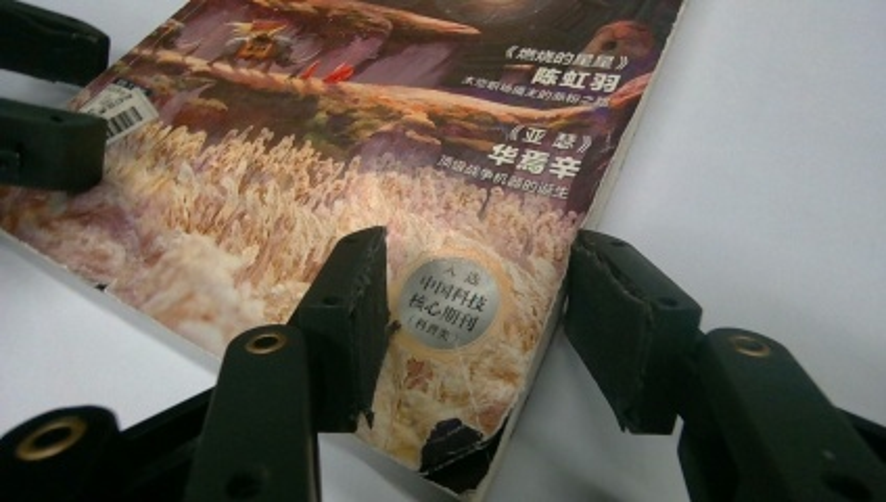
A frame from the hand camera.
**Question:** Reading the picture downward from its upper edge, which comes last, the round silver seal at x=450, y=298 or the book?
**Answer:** the round silver seal

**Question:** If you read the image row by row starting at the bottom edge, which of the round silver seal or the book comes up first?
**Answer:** the round silver seal

